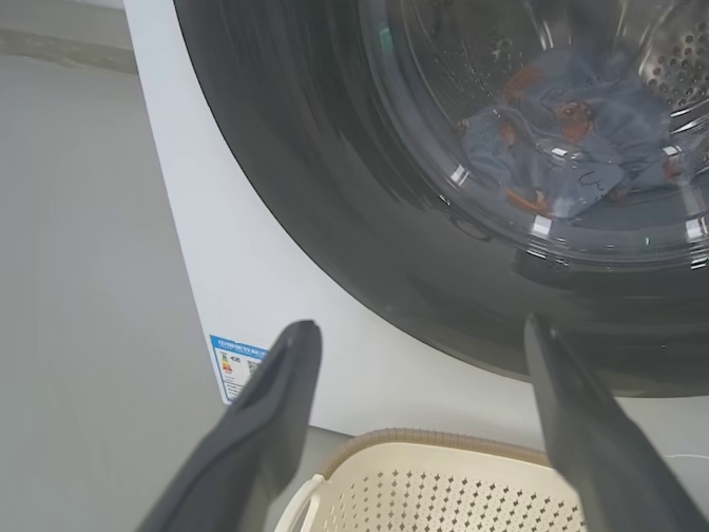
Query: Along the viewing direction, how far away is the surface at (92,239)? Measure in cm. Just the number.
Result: 74.0
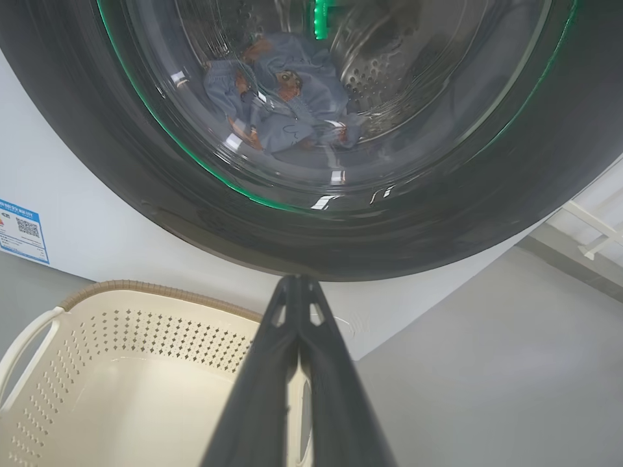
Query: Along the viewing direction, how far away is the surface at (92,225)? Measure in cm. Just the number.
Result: 34.6
